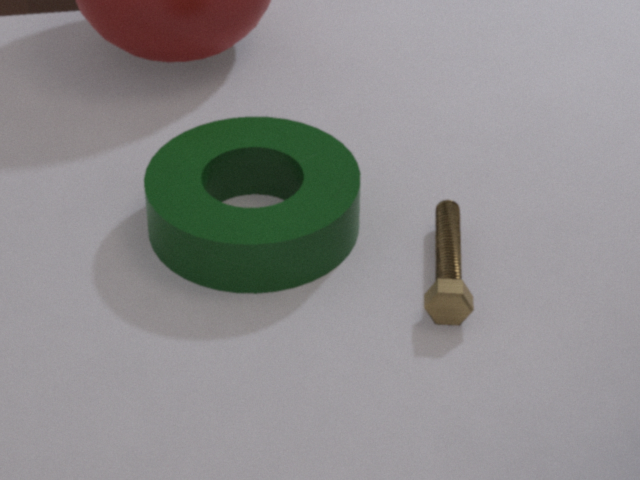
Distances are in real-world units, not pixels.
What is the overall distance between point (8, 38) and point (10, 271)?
14.1 centimetres

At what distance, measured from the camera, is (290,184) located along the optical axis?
17.43 inches

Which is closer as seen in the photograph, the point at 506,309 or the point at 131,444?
the point at 131,444

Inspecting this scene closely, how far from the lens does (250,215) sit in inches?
16.21

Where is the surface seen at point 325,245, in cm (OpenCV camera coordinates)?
(0.2, 0.2, 41.2)

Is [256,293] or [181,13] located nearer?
[256,293]

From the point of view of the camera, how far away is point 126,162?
46.5cm

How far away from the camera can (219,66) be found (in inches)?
20.22

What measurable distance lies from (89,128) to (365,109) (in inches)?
3.85

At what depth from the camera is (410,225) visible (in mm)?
439

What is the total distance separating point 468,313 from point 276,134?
0.303 feet

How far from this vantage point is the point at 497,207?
1.466ft

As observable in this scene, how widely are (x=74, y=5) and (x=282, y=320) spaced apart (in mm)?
1433

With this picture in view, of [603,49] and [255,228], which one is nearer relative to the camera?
[255,228]

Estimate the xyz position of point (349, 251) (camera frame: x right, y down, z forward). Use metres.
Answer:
(0.009, 0.004, 0.427)

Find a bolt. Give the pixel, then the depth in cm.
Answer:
[448,284], 39.7 cm

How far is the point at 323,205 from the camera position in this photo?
41.6cm

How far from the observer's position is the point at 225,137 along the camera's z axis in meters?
0.444
